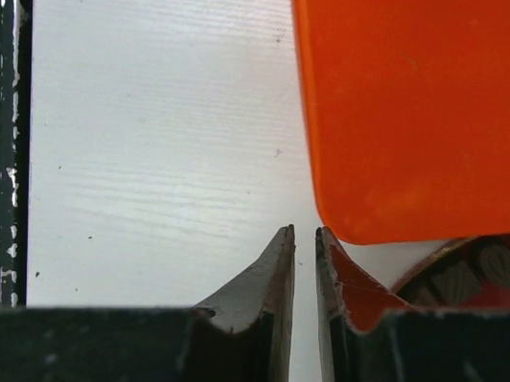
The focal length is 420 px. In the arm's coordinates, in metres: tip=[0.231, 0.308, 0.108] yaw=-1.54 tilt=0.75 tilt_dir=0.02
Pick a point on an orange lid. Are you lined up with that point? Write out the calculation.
Orange lid: pixel (509, 74)
Spot straight below the gripper: (305, 192)
Error right in the picture ≈ 0.088 m
Error up in the picture ≈ 0.060 m
Picture right, in the arm's axes = (cos(yaw), sin(yaw)) = (cos(-1.54), sin(-1.54)) = (0.031, -1.000)
Picture up, in the arm's axes = (-sin(yaw), cos(yaw)) = (1.000, 0.031)
Move = error right × picture right + error up × picture up = 0.088 × (0.031, -1.000) + 0.060 × (1.000, 0.031) = (0.063, -0.086) m
Goal = tip + move = (0.231, 0.308) + (0.063, -0.086) = (0.294, 0.222) m
Length of the move = √(0.063² + (-0.086)²) = 0.107 m
Lined up (within 0.02 m)? 0.107 ≥ 0.02, so no
